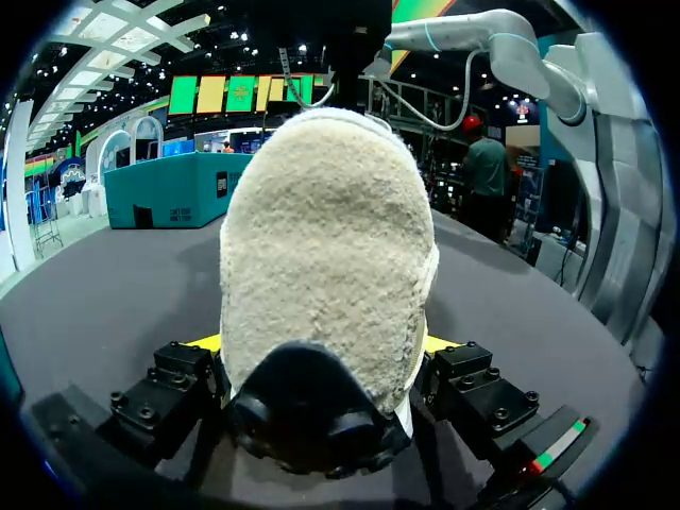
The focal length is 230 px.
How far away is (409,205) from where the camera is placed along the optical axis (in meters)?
0.065

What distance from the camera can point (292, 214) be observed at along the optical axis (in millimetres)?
61

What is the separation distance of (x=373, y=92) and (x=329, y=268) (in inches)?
97.79

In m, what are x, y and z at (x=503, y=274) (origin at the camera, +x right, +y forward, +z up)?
(0.250, 0.261, -0.030)

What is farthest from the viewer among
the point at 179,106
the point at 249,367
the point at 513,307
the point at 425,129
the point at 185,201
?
the point at 179,106

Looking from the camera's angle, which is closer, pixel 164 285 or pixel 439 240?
pixel 164 285

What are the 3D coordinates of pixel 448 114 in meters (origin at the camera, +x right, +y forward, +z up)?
(1.277, 1.880, 1.545)

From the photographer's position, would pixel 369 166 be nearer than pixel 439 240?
Yes

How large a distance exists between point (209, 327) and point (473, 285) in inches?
10.68

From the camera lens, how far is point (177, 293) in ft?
0.568

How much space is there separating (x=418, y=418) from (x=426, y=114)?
8.494 ft

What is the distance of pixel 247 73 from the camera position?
418.2 cm

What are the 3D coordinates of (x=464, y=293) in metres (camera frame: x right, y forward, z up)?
(0.141, 0.209, -0.042)

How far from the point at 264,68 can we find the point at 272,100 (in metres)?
3.996

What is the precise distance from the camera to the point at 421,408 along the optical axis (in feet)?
0.299

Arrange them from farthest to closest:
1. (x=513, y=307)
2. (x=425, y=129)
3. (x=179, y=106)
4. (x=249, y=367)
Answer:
(x=179, y=106)
(x=425, y=129)
(x=513, y=307)
(x=249, y=367)

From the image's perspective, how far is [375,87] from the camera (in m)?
1.824

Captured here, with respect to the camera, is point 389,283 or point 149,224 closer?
point 389,283

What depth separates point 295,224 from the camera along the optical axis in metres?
0.061

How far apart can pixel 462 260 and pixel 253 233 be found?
32.2cm

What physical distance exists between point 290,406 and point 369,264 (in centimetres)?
4.4

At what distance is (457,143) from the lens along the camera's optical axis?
6.990 ft

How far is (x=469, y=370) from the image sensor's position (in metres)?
0.061
